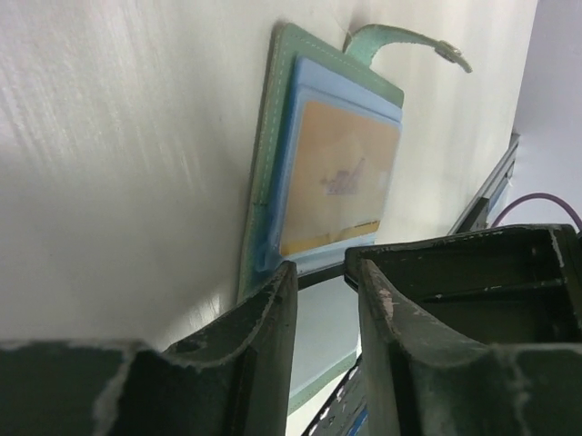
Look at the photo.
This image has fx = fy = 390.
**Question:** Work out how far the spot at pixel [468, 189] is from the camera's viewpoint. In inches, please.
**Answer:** The spot at pixel [468, 189] sits about 15.7 in away.

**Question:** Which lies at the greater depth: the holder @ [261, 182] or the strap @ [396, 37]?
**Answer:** That would be the strap.

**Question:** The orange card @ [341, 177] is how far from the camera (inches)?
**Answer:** I'd estimate 6.2 in.

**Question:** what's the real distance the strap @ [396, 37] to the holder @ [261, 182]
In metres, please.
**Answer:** Looks like 0.090 m.

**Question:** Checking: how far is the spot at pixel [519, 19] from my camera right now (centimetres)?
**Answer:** Looks like 38.6 cm.

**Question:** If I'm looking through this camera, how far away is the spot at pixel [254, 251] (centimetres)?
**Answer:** It's 13.3 cm away.

